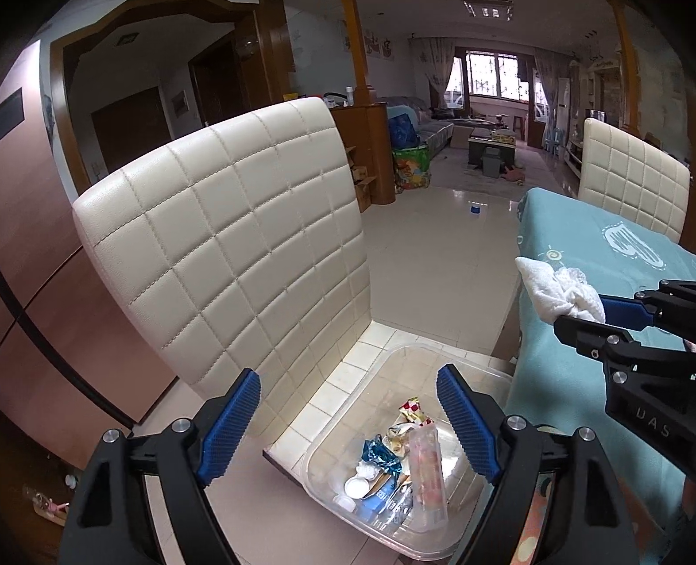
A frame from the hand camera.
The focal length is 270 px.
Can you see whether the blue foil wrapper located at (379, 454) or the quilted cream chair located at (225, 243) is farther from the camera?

The blue foil wrapper sits farther back.

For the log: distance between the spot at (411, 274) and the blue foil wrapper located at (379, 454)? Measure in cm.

Around 121.4 cm.

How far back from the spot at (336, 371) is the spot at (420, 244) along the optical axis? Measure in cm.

That's about 115.0 cm.

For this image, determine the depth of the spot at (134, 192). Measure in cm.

I'd say 19.7 cm.

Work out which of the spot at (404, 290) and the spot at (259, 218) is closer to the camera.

That would be the spot at (259, 218).

